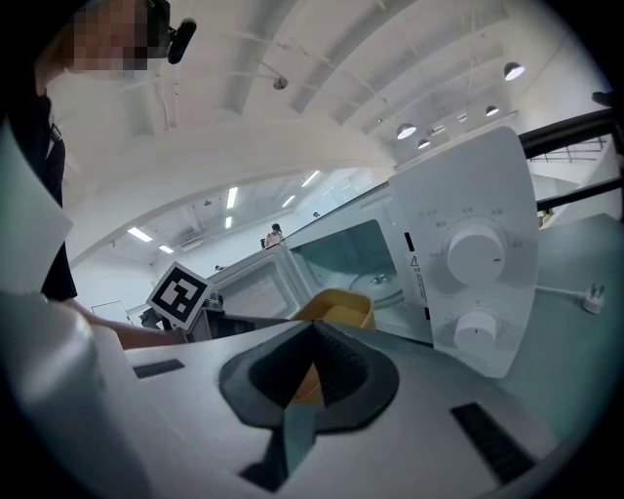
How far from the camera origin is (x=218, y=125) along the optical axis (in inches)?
71.13

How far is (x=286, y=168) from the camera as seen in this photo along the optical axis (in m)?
2.423

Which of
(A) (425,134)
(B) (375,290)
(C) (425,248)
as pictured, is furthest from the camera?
(A) (425,134)

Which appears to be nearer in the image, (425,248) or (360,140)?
(425,248)

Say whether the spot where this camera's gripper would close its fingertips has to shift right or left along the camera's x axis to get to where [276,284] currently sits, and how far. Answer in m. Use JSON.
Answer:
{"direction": "left", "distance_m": 0.095}

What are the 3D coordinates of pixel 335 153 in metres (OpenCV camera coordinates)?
(0.528, -2.298, 3.203)

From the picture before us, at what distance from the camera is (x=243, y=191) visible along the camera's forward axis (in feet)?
12.069

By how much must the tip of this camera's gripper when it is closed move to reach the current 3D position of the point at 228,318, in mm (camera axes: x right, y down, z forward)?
(-95, 31, 46)

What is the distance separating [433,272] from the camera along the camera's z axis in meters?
0.103

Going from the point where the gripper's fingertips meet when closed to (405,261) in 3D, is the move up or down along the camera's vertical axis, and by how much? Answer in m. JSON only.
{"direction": "up", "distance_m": 0.037}

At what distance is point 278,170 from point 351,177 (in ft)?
11.993

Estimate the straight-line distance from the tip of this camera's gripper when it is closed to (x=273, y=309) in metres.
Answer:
0.306

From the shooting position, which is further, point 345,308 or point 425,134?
point 425,134

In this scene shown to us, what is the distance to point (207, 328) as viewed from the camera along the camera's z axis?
0.124 meters

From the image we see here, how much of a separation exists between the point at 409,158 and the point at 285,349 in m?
6.428

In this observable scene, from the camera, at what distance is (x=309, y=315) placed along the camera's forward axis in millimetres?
243

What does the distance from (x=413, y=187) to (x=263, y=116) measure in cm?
355.7

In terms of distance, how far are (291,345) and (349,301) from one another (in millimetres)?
167

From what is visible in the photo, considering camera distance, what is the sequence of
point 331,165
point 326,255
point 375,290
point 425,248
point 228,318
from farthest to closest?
point 331,165 → point 326,255 → point 375,290 → point 228,318 → point 425,248

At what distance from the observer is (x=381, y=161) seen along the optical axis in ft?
14.208

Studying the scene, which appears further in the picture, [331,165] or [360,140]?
[360,140]

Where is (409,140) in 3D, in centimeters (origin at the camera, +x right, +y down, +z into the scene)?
(335.0, -378.7, 398.1)

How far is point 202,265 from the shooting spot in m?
4.535

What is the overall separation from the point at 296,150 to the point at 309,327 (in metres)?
3.220

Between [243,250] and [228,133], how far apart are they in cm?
423.9

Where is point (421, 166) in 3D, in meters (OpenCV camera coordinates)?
(0.073, -0.056, 0.079)

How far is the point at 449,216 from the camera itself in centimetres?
7.8
